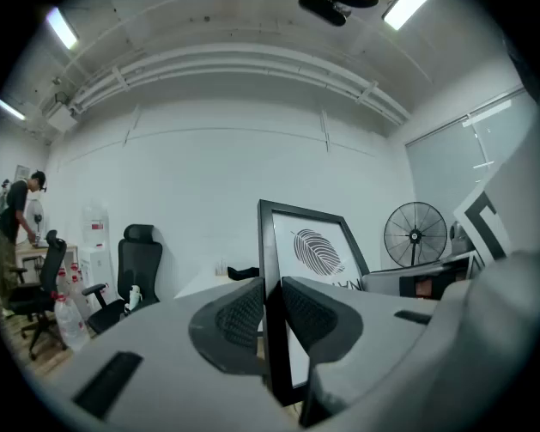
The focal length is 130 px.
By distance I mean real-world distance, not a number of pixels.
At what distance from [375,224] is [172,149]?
2618 mm

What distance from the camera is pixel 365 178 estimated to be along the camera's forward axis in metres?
1.492

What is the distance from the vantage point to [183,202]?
1096 millimetres

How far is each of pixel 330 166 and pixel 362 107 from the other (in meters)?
1.785

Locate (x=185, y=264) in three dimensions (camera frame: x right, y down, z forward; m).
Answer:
(-0.787, 0.462, 1.053)

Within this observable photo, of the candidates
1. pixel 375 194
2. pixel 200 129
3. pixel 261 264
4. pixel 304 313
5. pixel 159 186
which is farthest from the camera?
pixel 375 194

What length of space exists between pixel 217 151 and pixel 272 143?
1.920 ft

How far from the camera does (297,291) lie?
87 mm

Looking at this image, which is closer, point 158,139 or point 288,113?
point 158,139

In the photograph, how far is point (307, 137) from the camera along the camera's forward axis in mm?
1379

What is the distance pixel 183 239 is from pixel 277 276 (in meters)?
1.262

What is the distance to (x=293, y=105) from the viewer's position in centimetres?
140.0

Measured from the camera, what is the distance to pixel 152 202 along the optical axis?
40.70 inches

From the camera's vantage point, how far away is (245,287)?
0.088 metres

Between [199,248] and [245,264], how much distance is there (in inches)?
17.48

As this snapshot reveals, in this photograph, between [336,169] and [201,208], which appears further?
[336,169]

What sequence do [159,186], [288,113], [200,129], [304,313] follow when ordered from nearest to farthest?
[304,313] < [159,186] < [200,129] < [288,113]

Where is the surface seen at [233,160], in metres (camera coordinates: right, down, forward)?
(-0.360, -0.558, 1.208)

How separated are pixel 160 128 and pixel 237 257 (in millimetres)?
1731

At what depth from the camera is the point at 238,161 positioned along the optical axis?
1.215 m

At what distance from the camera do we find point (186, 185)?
3.646ft

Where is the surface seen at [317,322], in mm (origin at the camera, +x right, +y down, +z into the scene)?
(29, 65, 64)

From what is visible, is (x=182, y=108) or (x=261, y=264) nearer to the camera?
(x=261, y=264)
